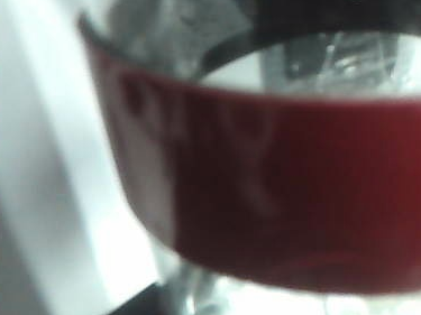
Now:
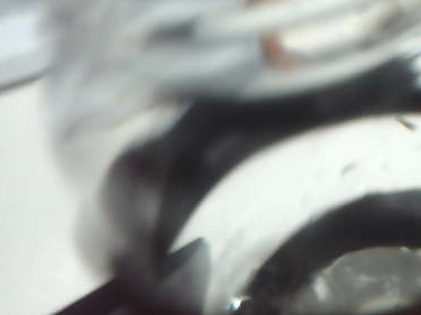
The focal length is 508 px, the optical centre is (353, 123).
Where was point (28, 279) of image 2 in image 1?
out of view
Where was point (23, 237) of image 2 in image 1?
out of view
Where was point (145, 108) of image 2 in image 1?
out of view
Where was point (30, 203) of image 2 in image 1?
out of view
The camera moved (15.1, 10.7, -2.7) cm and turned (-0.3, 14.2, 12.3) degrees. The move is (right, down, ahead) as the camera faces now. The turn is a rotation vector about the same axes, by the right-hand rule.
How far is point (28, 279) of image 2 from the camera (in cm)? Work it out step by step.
Same point in image 1: out of view, so can't triangulate
Depth by eye ≈ 17.6 cm
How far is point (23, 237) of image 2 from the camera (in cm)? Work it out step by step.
Same point in image 1: out of view, so can't triangulate
Depth by eye ≈ 19.1 cm
